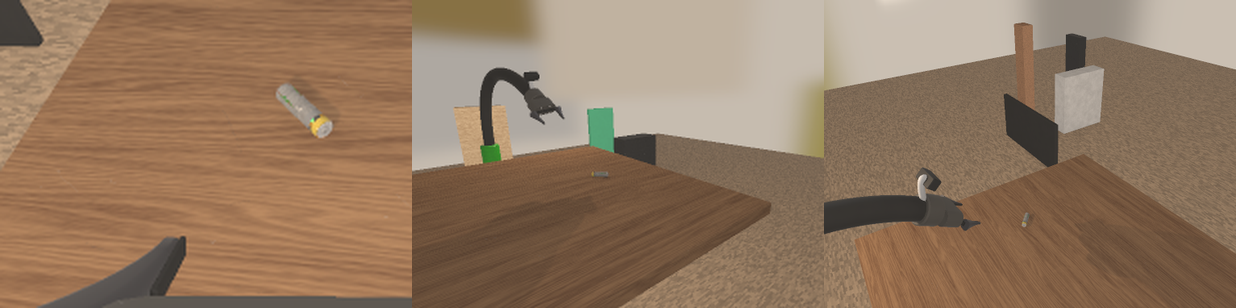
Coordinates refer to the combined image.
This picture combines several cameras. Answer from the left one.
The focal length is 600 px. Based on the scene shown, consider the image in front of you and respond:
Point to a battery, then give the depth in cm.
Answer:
(305, 111), 40.1 cm

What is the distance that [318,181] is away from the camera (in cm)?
37.9

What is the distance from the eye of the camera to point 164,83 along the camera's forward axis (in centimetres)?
47.7

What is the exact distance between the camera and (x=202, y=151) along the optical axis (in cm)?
42.2

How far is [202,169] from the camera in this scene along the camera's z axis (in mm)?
412

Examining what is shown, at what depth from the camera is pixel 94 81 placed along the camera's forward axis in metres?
0.500
